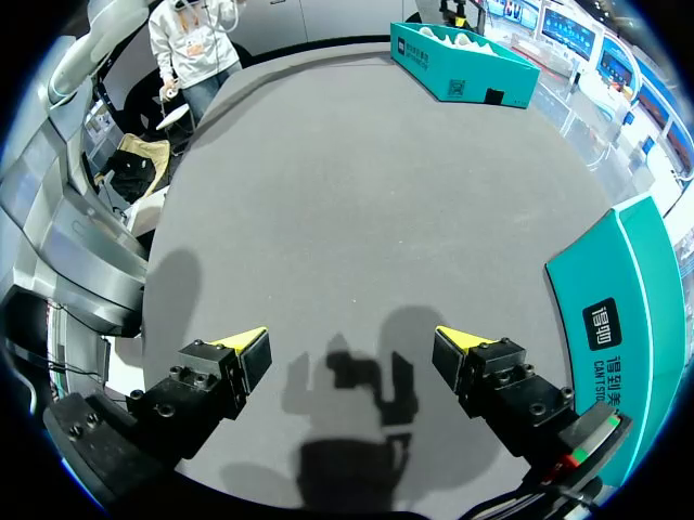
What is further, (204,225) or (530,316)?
(204,225)

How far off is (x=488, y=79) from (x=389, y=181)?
0.388m

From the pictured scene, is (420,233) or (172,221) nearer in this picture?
(420,233)

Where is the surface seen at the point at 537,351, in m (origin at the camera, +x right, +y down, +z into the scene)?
(0.223, 0.123, 0.188)

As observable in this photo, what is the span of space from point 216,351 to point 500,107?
0.663m

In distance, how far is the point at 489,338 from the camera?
207 millimetres

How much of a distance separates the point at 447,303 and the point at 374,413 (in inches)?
5.50

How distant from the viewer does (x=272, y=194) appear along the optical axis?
32.0 cm

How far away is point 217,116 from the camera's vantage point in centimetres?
48.1

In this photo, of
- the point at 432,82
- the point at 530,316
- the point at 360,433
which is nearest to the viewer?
the point at 360,433

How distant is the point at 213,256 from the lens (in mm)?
283

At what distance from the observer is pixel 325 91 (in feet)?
1.503

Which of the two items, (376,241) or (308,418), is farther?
(376,241)

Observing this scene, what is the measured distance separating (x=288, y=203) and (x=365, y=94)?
1.092 feet

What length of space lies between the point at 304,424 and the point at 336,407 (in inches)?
1.63

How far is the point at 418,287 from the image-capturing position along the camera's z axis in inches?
9.54

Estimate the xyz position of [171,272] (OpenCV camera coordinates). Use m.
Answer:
(-0.281, 0.036, 0.278)

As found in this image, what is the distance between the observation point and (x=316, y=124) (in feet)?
1.287

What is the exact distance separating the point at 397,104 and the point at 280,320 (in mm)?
452

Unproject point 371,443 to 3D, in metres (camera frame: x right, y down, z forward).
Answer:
(0.020, 0.198, 0.171)

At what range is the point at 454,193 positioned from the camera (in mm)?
293

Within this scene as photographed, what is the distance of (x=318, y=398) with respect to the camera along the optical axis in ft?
0.651

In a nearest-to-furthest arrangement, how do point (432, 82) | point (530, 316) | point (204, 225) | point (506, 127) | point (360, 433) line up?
point (360, 433) → point (530, 316) → point (204, 225) → point (506, 127) → point (432, 82)
